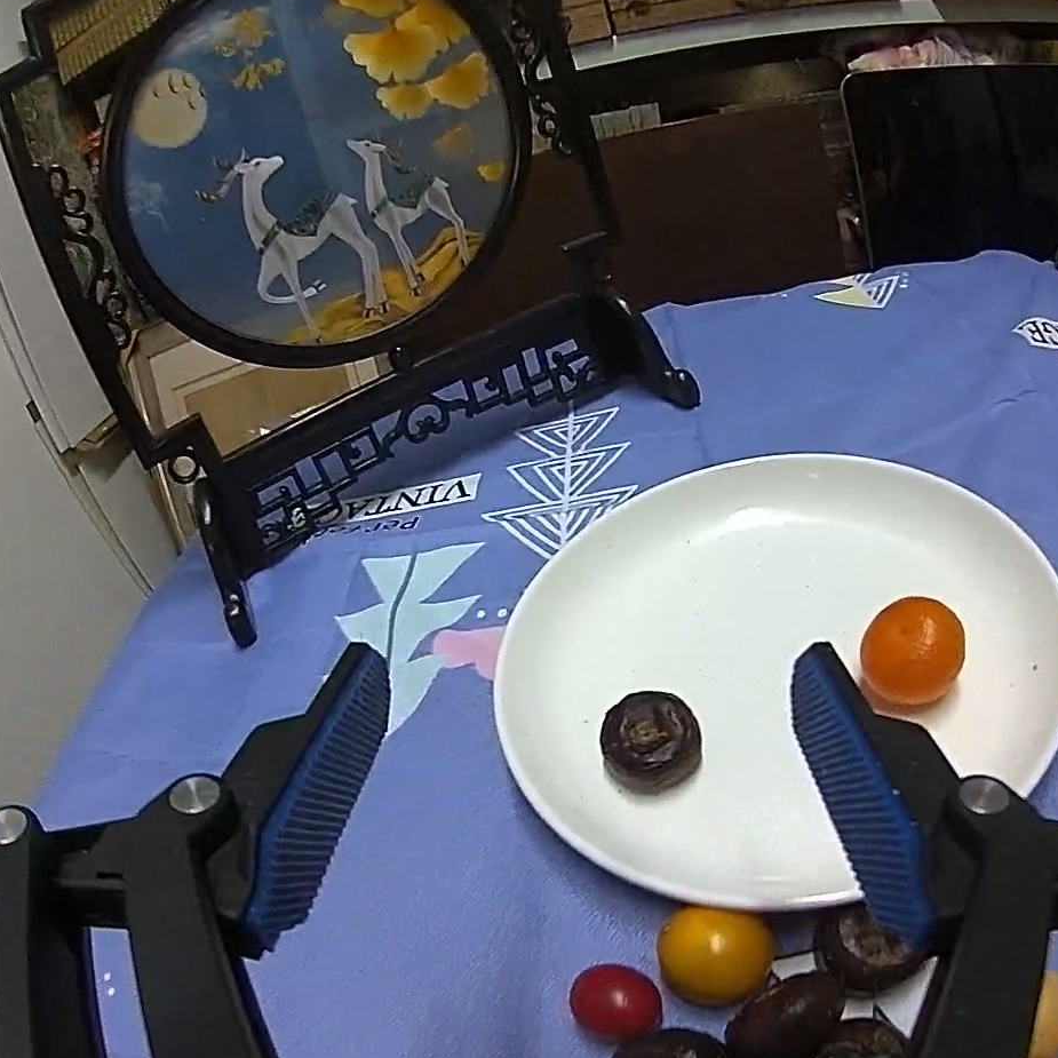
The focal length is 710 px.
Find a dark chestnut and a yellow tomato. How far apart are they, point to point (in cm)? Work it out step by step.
Dark chestnut: at (651, 741), depth ≈ 25.9 cm
Yellow tomato: at (716, 953), depth ≈ 17.9 cm
Offset in the image plane ≈ 4.8 cm
Depth offset = 25.9 - 17.9 = 8.0 cm
Distance = √(offset in the image plane² + depth offset²) = √(4.8² + 8.0²) = 9.3 cm
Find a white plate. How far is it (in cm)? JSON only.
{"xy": [782, 527], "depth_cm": 37.3}
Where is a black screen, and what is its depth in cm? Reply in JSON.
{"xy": [313, 150], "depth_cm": 41.0}
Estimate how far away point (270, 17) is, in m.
0.36
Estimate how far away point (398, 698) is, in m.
0.35
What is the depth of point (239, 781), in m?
0.08
